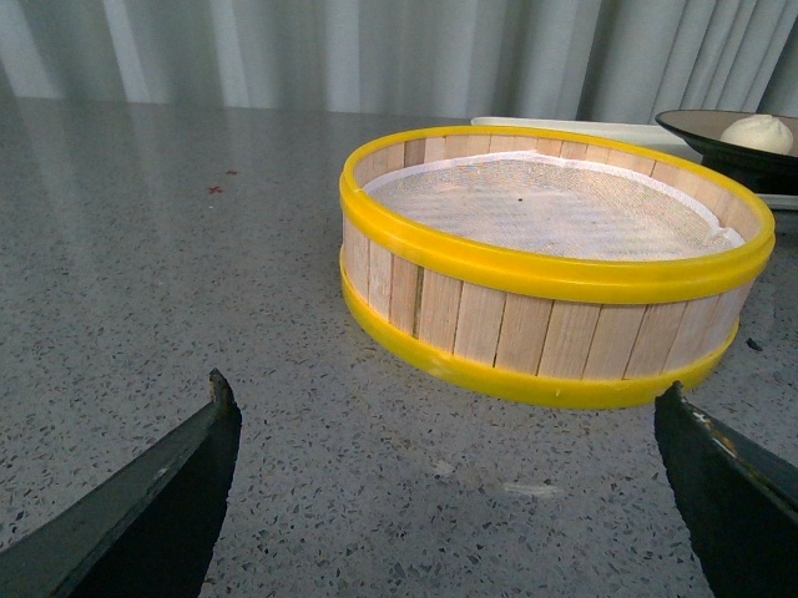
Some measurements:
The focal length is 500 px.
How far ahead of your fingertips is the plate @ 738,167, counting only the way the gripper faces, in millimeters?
321mm
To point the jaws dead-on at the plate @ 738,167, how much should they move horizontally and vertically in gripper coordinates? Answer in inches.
10.4in to the right, then 1.3in down
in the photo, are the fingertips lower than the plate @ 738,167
yes
